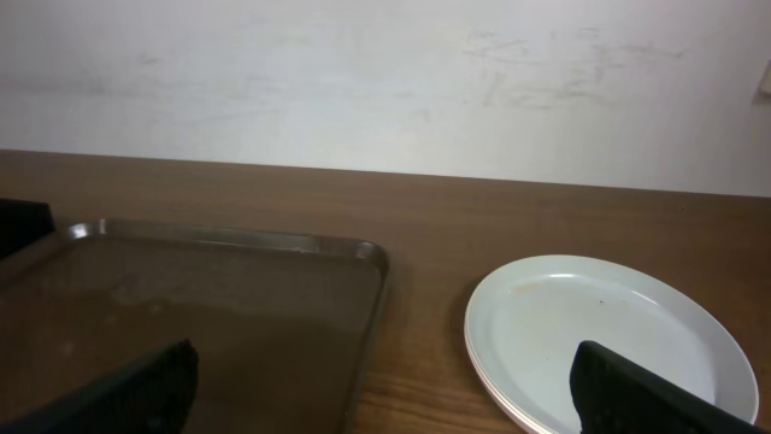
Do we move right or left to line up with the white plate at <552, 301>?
right
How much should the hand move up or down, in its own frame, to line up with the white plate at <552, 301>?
down: 14.1 cm
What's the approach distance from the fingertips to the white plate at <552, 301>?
approximately 21.1 cm
